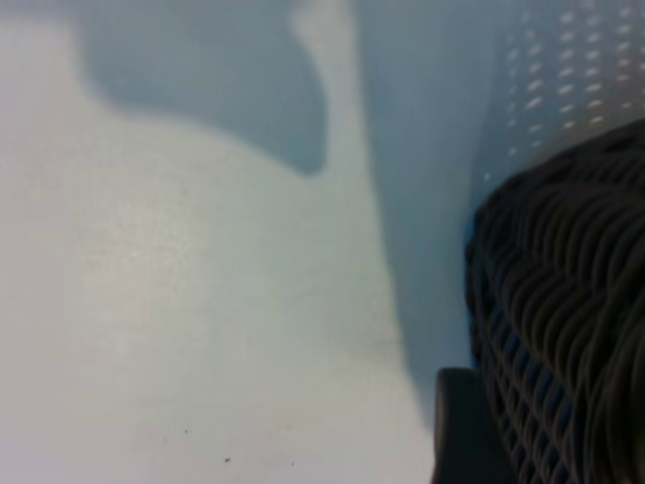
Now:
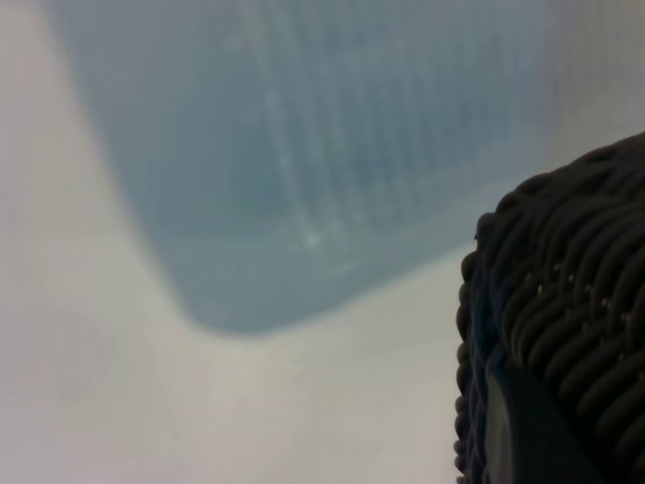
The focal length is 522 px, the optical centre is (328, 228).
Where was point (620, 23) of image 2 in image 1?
out of view
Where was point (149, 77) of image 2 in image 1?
out of view
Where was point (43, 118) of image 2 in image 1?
out of view
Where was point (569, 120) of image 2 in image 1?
out of view
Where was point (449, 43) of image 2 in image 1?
out of view
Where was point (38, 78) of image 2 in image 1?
out of view
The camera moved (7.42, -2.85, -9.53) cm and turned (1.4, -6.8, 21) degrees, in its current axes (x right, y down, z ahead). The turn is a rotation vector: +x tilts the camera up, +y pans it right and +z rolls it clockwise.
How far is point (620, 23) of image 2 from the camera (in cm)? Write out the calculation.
Match in image 1: out of view, so can't triangulate
Estimated depth ≈ 19.7 cm
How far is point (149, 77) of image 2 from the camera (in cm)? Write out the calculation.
Match in image 1: out of view, so can't triangulate
Estimated depth ≈ 18.2 cm
